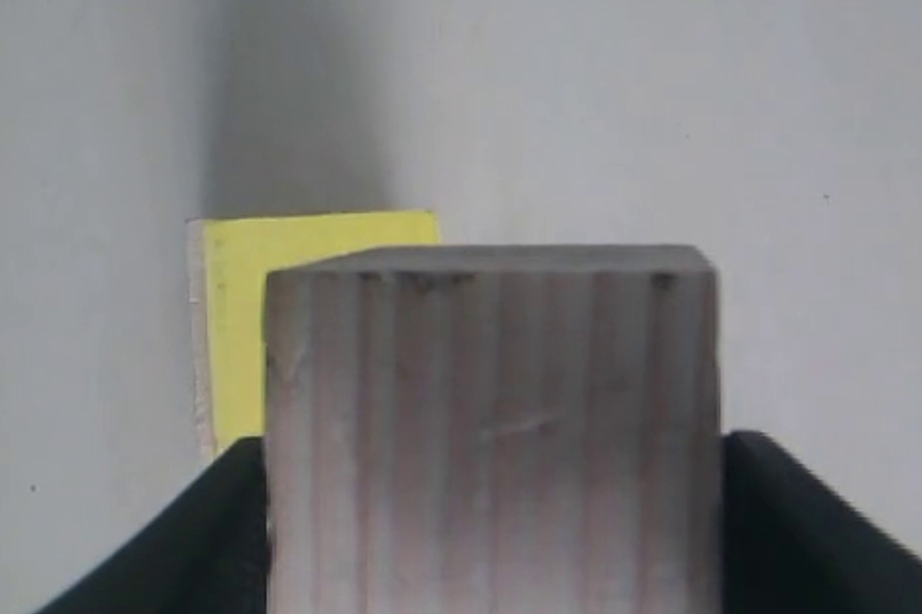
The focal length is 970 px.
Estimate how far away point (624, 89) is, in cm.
42.9
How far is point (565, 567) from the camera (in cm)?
9.5
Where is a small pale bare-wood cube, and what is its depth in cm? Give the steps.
Location: (494, 443)
Edge pixels: (271, 497), (717, 497)
Size in the image = 717 - 271 = 446 px
Physical size ≈ 4.5 cm
Distance = focal length · physical size / size in the image = 970 · 4.5 / 446 = 9.8 cm
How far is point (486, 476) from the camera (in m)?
0.097
